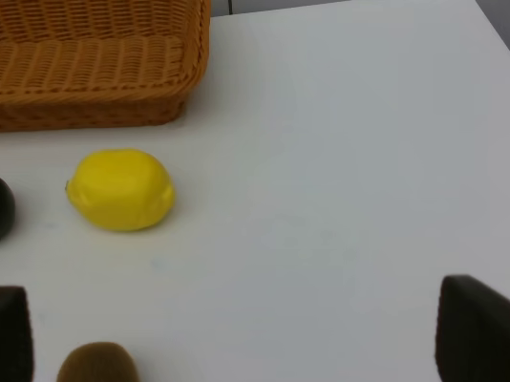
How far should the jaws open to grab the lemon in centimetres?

8.4 centimeters

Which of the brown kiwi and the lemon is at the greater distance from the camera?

the lemon

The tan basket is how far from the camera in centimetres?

63.3 centimeters

